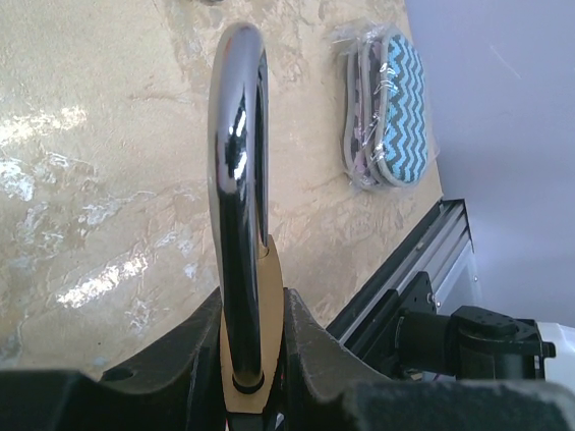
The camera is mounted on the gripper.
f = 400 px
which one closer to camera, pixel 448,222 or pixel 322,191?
pixel 322,191
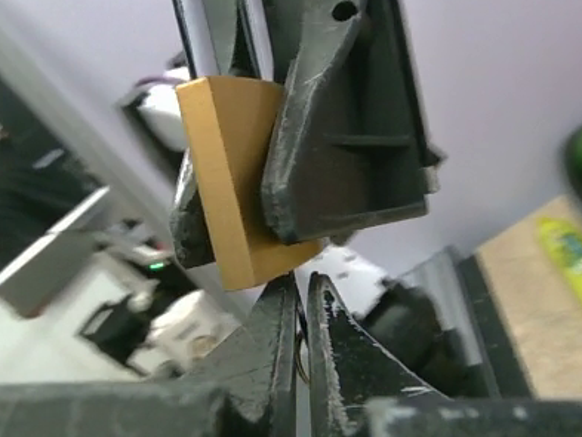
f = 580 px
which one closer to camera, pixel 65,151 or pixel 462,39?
pixel 462,39
